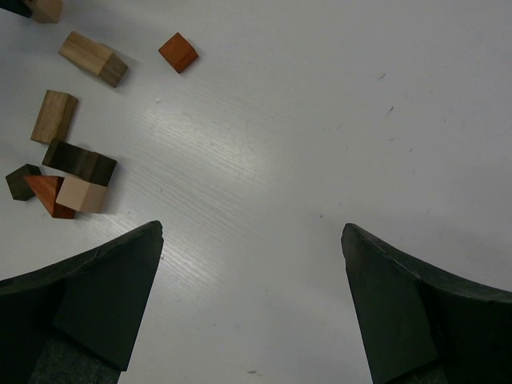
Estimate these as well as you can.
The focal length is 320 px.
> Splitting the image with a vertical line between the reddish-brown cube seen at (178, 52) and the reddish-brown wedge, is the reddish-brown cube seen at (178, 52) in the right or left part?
Right.
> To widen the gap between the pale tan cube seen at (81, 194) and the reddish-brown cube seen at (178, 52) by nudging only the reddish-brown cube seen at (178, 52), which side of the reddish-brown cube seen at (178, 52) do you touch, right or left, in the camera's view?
Left.
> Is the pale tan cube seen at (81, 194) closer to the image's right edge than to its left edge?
No.
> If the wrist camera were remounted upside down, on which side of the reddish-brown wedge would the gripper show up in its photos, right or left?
Left.
